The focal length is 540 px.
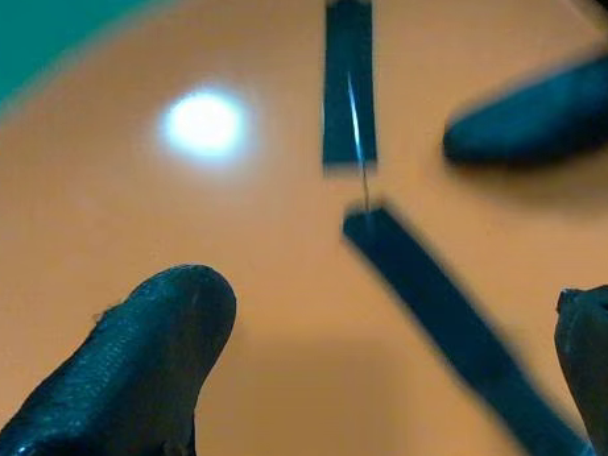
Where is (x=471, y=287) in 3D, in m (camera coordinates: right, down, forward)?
(0.052, 0.019, 0.164)

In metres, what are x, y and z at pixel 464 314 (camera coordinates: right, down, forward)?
(0.049, 0.026, 0.160)

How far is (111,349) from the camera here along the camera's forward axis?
0.225ft

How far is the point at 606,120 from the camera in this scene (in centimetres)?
15.3

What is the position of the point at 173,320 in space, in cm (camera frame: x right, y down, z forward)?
(-1.8, 1.3, 7.6)

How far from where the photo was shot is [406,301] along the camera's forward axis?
16.8 centimetres

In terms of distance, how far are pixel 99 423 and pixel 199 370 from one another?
0.030 m

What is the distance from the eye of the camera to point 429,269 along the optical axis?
17.2cm

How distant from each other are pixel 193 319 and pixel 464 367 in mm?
96

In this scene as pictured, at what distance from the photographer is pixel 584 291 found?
0.090 metres

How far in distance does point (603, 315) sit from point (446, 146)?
0.108 m

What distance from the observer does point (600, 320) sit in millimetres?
81

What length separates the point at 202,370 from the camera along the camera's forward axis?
90 millimetres

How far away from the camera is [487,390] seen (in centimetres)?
14.5

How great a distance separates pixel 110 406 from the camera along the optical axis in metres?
0.062
